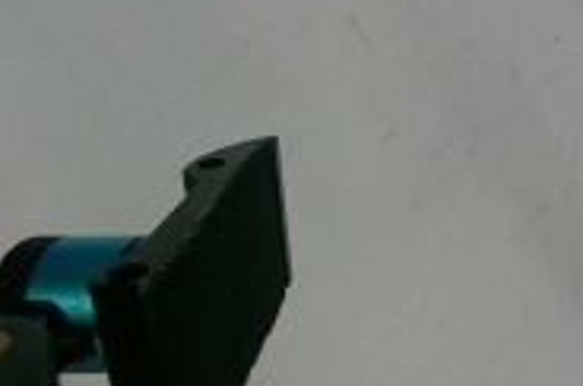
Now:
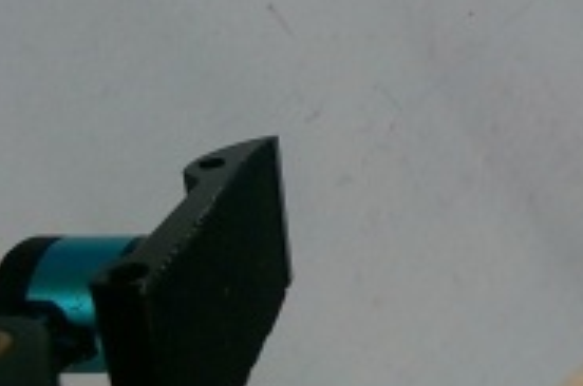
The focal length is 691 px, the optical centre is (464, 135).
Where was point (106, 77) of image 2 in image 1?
[181, 83]
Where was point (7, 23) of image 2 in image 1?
[85, 23]
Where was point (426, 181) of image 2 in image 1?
[501, 208]
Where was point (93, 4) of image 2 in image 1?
[173, 8]
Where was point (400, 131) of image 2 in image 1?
[478, 155]
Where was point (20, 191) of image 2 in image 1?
[89, 194]
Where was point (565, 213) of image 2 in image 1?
out of view
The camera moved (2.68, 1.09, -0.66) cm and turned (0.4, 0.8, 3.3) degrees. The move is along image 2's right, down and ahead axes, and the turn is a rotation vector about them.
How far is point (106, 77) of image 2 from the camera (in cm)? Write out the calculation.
Match in image 1: (181, 83)
Lens distortion: small
With the camera's turn undone = (181, 83) rotated by (-0.4, -0.8, -3.3) degrees = (167, 104)
Shift in x = 167 - 106 = 61 px
Pixels from centre = 167 - 464 = -297 px
Depth = (focal length * move right - pixels from centre * move ahead) / shift = (691 * 2.68 - (-297) * (-0.66)) / 61 = (1851.88 - 196.02) / 61 = 1655.86 / 61 = 27.1 cm
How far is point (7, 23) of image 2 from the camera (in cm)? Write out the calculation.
Match in image 1: (85, 23)
Lens distortion: small
With the camera's turn undone = (85, 23) rotated by (-0.4, -0.8, -3.3) degrees = (67, 50)
Shift in x = 67 - 7 = 60 px
Pixels from centre = 67 - 464 = -397 px
Depth = (focal length * move right - pixels from centre * move ahead) / shift = (691 * 2.68 - (-397) * (-0.66)) / 60 = (1851.88 - 262.02) / 60 = 1589.86 / 60 = 26.5 cm
